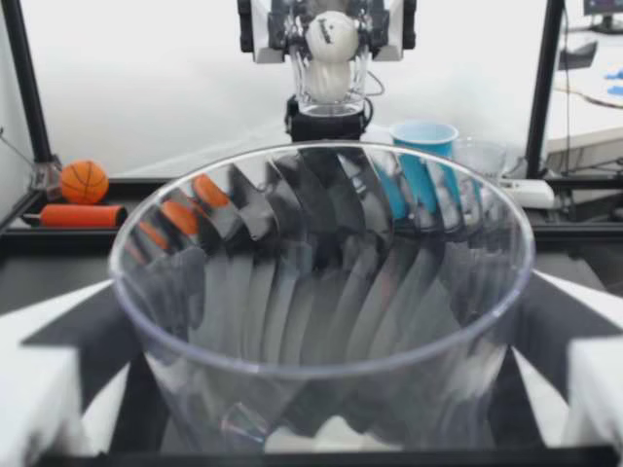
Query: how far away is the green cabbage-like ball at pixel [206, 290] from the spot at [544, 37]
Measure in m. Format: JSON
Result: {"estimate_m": null}
